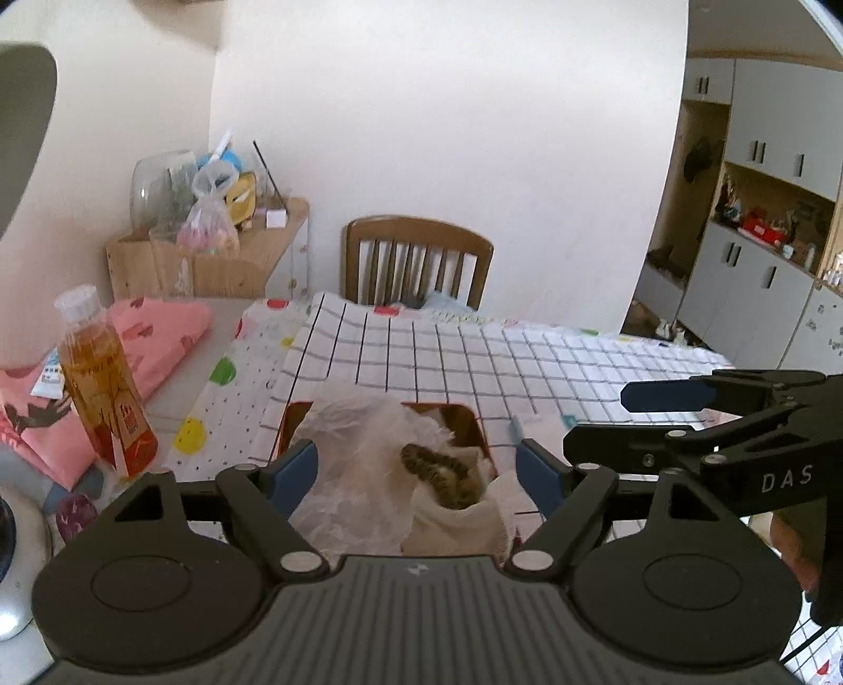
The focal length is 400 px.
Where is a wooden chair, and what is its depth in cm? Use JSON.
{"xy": [417, 258], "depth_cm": 124.6}
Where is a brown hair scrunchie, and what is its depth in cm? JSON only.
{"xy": [438, 467], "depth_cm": 30.7}
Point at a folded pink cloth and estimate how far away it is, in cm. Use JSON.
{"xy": [158, 332], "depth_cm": 48.6}
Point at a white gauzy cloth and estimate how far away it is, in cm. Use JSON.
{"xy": [459, 527], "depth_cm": 27.1}
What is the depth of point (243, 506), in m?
0.074
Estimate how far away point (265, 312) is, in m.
0.613
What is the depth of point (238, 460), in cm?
36.0
